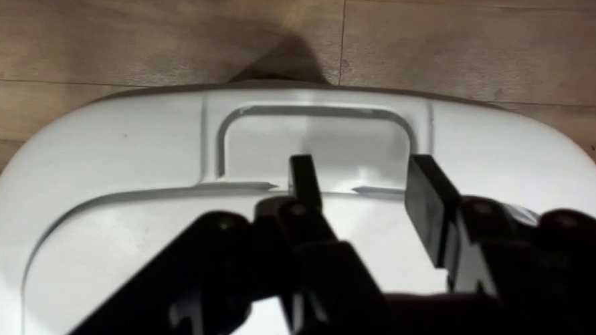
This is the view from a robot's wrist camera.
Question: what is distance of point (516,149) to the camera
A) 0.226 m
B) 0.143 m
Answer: A)

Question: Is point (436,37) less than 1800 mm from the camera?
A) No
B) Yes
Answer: B)

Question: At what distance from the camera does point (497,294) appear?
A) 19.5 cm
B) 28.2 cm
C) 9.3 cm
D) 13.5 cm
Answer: C)

